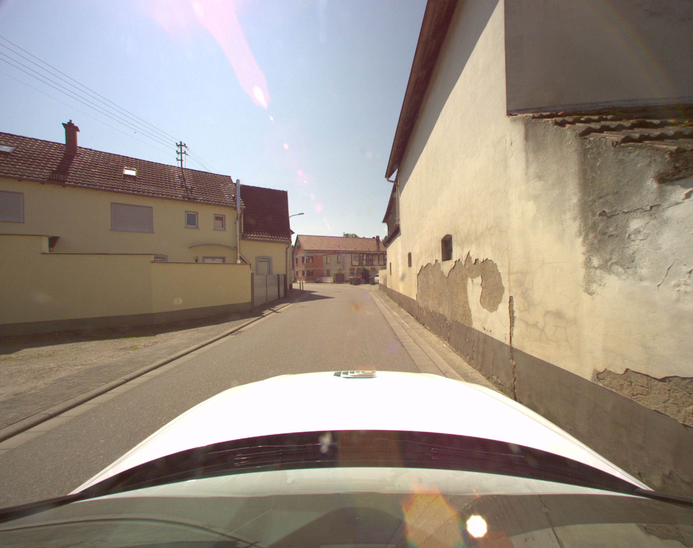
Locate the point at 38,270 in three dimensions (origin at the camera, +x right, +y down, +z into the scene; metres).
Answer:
(-9.08, -0.06, 7.52)

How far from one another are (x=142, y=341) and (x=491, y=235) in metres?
7.99

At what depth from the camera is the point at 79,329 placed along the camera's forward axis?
7897mm

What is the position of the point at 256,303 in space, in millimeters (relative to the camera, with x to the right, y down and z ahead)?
(-4707, 1523, 12890)

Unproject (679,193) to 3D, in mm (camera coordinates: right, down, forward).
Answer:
(1740, -414, 1377)

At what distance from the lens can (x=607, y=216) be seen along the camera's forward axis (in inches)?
69.2

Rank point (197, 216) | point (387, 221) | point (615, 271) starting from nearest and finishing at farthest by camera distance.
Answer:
point (615, 271)
point (197, 216)
point (387, 221)

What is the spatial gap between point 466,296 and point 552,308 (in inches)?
70.3

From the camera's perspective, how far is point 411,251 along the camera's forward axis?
8431 mm

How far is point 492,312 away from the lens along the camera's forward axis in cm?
327

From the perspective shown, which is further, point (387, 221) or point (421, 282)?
point (387, 221)

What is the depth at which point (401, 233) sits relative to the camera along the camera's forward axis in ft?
33.9

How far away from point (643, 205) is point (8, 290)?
1276 centimetres

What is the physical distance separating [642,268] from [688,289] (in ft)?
0.79

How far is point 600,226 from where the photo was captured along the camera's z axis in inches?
71.6

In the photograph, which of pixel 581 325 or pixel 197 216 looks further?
pixel 197 216

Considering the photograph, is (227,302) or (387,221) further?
(387,221)

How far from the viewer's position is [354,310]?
416 inches

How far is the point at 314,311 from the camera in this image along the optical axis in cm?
1074

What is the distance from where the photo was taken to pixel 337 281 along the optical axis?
147 feet

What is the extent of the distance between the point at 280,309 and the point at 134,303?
5327mm

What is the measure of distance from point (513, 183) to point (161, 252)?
16.6 m

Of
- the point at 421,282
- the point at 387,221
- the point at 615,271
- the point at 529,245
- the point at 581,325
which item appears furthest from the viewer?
the point at 387,221
